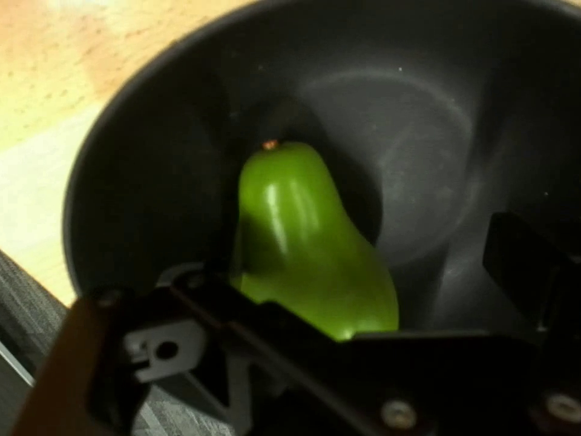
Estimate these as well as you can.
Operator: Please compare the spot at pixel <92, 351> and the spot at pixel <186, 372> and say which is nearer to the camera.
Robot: The spot at pixel <92, 351>
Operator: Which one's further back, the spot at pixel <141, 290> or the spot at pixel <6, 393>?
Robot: The spot at pixel <6, 393>
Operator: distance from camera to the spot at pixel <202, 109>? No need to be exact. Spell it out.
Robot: One hundred forty-three millimetres
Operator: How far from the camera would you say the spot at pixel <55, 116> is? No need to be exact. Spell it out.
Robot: One hundred seventy-six millimetres
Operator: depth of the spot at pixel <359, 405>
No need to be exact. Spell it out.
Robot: Sixty-seven millimetres
